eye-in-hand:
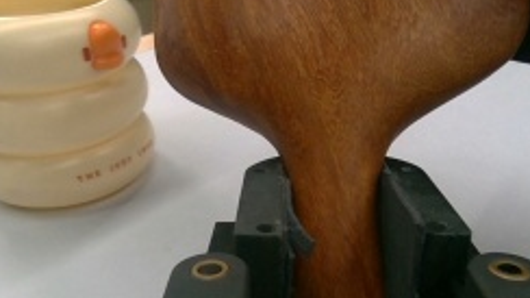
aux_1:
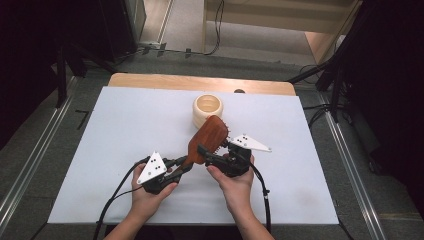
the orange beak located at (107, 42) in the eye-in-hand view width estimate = 16mm
